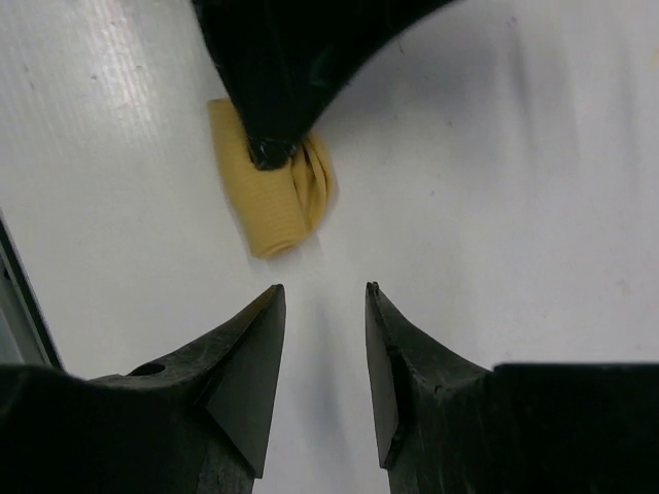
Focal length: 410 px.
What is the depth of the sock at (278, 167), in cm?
21.1
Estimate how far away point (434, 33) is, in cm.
21.6
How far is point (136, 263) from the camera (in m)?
0.210
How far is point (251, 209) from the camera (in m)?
0.194
